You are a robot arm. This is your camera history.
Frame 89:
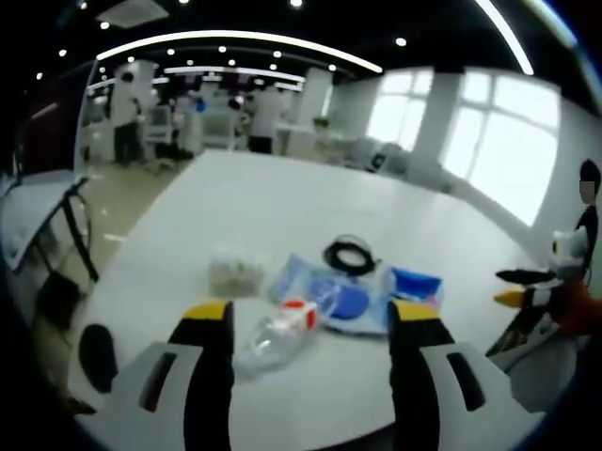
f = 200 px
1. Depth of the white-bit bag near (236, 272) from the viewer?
Roughly 27.0 cm.
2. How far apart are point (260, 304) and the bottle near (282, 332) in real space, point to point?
Roughly 9.2 cm.
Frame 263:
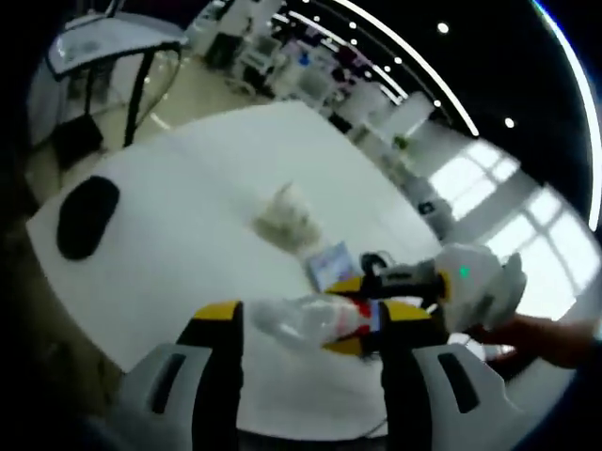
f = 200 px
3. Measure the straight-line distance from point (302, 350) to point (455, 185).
Roughly 427.4 cm.
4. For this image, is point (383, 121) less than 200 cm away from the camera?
No.
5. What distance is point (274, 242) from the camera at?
Roughly 27.9 cm.
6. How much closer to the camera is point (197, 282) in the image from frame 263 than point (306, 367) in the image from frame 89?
3.2 cm.
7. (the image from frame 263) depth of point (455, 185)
Roughly 317.9 cm.
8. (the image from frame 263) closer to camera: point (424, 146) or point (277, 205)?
Point (277, 205).
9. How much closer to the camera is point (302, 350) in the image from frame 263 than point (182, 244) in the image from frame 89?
13.7 cm.
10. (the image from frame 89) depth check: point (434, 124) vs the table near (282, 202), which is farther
Point (434, 124).
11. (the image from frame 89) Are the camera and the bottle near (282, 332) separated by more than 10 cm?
Yes.
